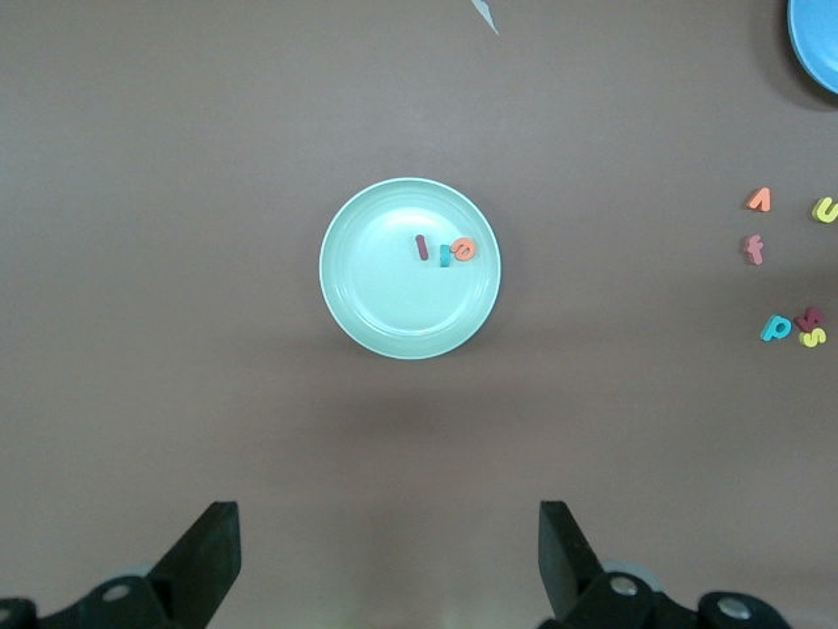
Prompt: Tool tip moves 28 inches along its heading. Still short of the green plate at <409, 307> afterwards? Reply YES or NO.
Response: NO

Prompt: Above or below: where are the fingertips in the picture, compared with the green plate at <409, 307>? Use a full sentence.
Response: The fingertips appear below the green plate at <409, 307> in the picture.

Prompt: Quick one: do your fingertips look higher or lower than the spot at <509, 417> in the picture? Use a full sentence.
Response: In the picture, the fingertips appear lower than the spot at <509, 417>.

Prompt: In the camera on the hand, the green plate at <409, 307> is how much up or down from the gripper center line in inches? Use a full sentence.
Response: From the hand camera's perspective, the green plate at <409, 307> is offset from the gripper centerline by 1.6 inches up.

